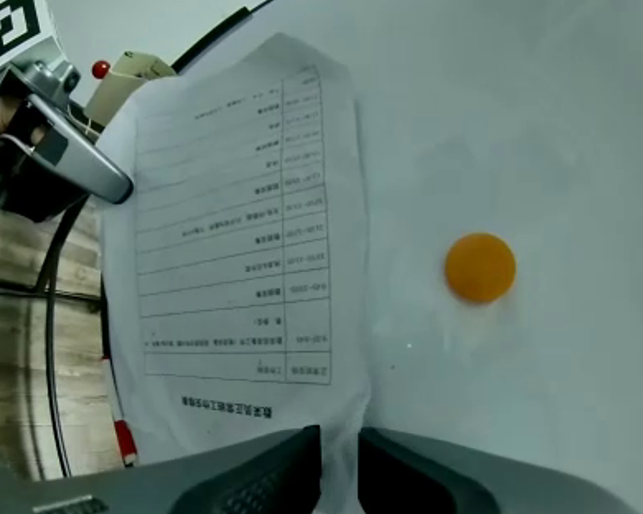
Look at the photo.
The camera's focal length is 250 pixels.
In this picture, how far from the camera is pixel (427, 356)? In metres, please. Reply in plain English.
Pixel (427, 356) is at a depth of 0.098 m.
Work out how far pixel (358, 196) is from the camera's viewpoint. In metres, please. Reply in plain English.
Measured from the camera, pixel (358, 196) is 0.135 m away.
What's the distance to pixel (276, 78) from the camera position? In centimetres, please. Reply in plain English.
In this image, the depth of pixel (276, 78) is roughly 18.0 cm.
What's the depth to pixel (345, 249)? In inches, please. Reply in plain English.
Pixel (345, 249) lies at roughly 5.1 in from the camera.
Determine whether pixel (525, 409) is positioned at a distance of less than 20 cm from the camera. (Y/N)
Y.
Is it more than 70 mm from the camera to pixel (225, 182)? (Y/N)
Y.
